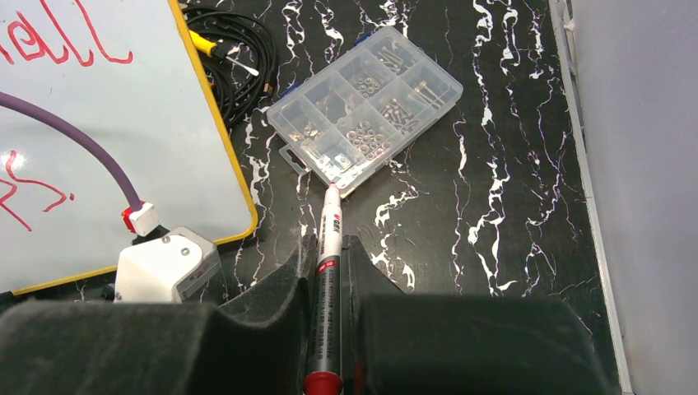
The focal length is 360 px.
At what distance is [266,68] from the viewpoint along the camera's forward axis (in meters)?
0.47

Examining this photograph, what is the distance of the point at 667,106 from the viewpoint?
1.208 ft

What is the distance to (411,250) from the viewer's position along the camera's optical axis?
1.325ft

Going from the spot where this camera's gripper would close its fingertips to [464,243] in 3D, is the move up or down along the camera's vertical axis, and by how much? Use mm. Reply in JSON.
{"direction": "down", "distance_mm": 31}

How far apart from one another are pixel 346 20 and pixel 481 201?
31.7 cm

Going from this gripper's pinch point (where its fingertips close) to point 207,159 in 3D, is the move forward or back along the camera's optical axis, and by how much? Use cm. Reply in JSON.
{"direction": "forward", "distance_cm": 17.4}

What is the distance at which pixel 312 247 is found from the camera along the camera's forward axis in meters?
0.12

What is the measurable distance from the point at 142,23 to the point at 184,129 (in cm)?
8.3

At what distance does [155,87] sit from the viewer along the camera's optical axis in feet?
0.92

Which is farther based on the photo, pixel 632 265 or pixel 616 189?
pixel 616 189

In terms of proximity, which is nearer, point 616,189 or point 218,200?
point 218,200

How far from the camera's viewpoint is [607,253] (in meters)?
0.41

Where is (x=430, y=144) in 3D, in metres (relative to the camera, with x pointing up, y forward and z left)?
(0.071, 0.448, -0.102)

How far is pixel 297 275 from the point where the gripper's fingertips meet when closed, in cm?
5.4

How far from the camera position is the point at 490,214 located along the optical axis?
16.54 inches

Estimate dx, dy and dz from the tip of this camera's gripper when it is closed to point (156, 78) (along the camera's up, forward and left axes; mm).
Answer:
(114, 128, 143)

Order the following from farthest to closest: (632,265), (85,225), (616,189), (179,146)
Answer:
(616,189)
(632,265)
(85,225)
(179,146)

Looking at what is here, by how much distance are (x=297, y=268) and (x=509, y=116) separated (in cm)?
44.5

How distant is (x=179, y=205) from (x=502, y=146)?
0.38 meters

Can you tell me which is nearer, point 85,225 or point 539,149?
point 85,225

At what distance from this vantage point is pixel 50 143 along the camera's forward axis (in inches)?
11.25

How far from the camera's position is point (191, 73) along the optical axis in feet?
0.92

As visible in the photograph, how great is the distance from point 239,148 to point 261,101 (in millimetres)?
72

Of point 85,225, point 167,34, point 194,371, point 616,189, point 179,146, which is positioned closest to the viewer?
point 194,371

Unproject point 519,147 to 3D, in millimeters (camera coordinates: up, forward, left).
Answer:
(68, 450, -215)

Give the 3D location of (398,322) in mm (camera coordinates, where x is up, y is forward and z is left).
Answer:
(-11, 33, -5)

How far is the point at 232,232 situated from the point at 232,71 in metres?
0.23
